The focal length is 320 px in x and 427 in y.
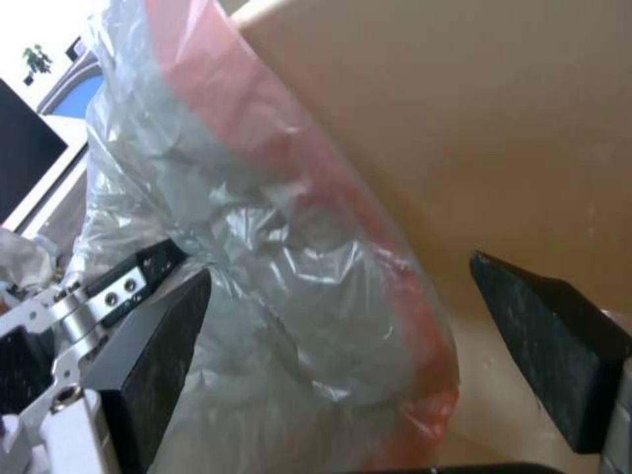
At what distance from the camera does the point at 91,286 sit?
163mm

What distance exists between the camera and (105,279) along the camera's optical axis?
0.166m

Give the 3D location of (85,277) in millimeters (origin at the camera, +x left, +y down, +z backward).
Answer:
(121, 15, -166)

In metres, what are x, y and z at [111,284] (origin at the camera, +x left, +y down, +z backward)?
(0.107, 0.018, -0.167)

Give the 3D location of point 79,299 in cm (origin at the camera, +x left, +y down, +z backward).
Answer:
(11.6, 2.2, -15.6)

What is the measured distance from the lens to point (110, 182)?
0.559ft

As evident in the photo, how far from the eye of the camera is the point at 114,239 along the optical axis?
17.3 centimetres

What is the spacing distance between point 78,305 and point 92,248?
0.025m

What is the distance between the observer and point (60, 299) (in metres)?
0.152

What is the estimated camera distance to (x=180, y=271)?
0.189 m

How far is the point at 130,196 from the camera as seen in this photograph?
0.173 m

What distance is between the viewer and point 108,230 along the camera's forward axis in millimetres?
172

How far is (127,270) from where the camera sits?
0.172 metres

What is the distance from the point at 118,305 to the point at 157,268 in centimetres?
2.5
